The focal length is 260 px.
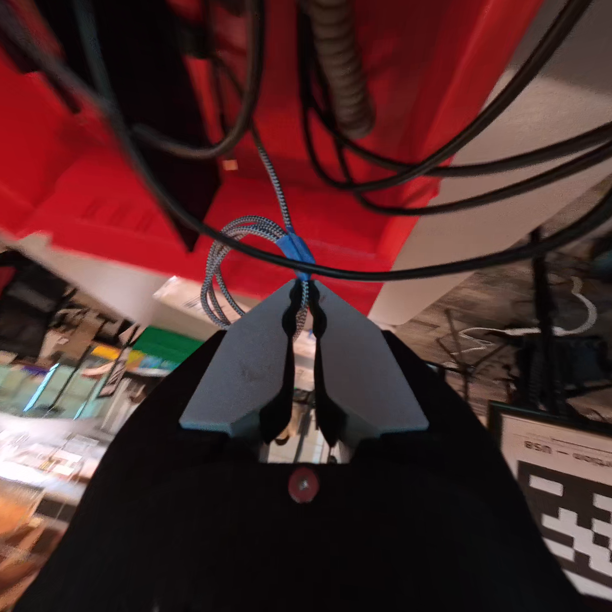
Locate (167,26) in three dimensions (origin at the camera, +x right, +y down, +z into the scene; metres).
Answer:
(-0.068, -0.137, 0.126)

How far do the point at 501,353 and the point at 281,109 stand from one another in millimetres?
2551

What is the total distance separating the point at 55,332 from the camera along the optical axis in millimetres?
2547

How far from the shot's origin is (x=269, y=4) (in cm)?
12.3

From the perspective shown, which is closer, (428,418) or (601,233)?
(428,418)

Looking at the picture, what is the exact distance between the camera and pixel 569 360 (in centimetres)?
151.6

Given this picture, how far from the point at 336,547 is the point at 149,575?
0.029 m

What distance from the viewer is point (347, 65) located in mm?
116

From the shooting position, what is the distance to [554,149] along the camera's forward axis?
0.275 ft

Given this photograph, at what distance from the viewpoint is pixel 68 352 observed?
14.943 ft

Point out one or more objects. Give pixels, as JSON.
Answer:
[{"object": "grey braided USB cable", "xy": [211, 266]}, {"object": "red bin", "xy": [294, 100]}]

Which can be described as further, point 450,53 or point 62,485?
point 62,485

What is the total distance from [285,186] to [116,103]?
0.128 meters

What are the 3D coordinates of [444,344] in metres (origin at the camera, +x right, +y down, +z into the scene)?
(1.239, 0.344, 2.298)

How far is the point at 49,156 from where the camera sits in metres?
0.202

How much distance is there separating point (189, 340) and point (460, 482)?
1.020 meters

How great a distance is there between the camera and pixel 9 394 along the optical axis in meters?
4.889
